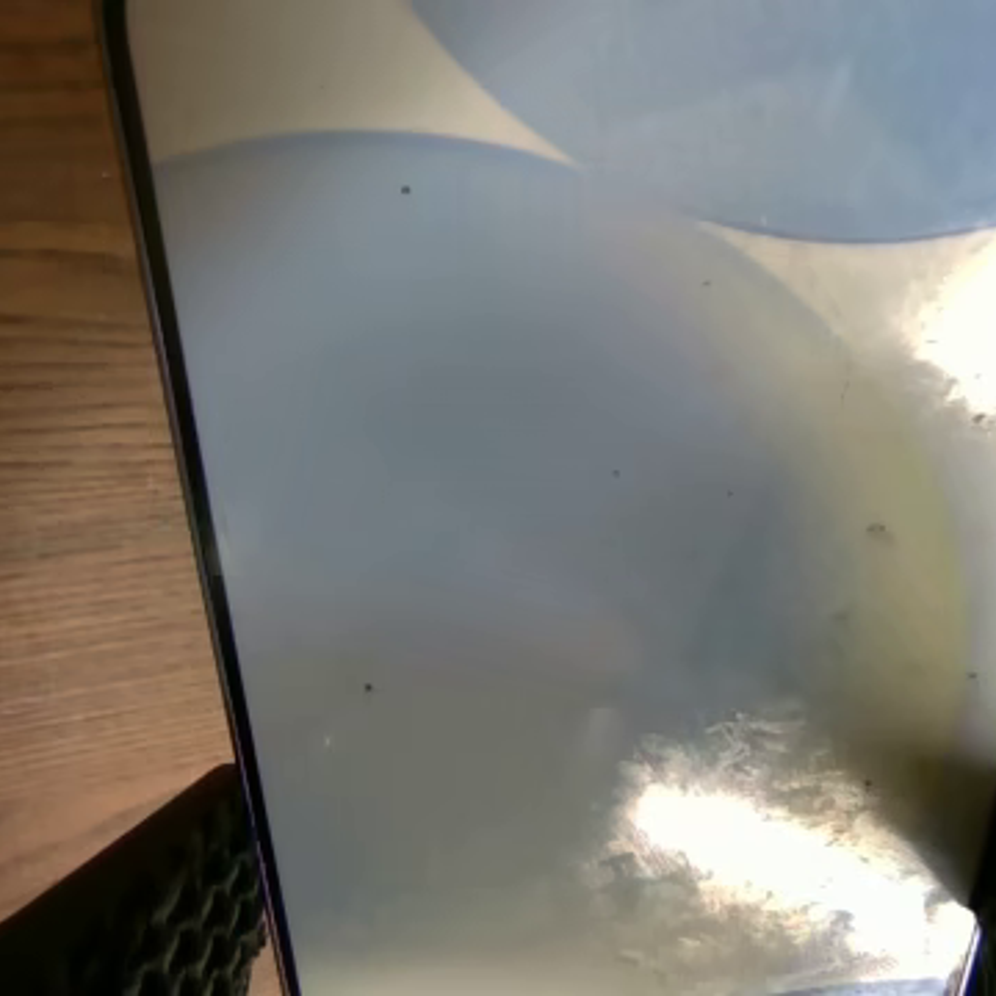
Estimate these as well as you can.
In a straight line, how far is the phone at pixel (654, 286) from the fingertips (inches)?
approx. 2 inches
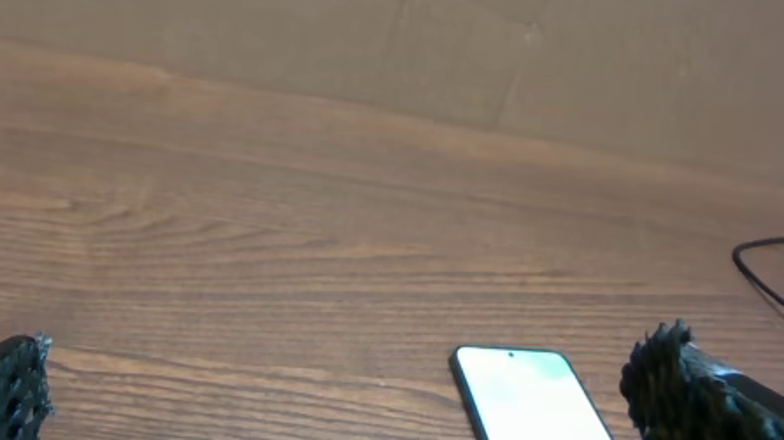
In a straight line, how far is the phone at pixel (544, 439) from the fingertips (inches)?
approx. 10 inches
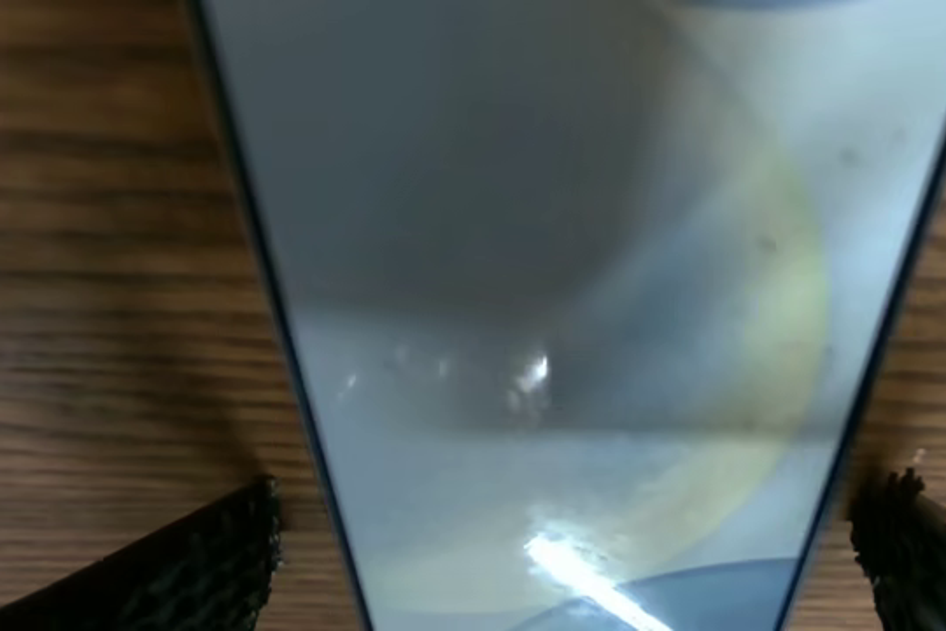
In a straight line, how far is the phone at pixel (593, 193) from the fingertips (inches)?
approx. 2 inches
